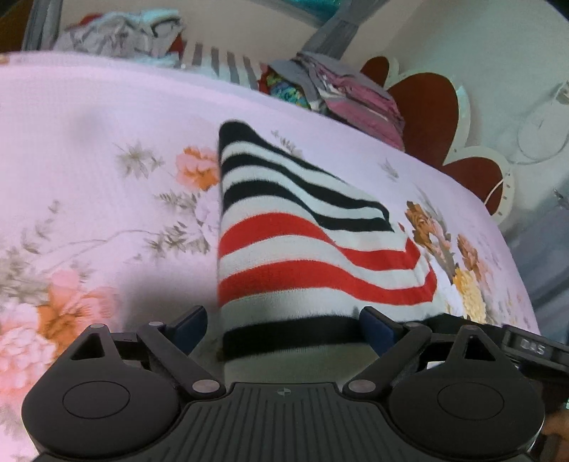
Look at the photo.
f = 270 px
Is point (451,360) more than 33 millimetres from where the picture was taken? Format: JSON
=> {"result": true}
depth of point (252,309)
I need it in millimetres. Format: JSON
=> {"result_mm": 134}
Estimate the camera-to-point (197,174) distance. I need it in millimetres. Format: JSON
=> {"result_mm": 225}
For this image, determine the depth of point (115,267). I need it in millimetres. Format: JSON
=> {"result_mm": 146}
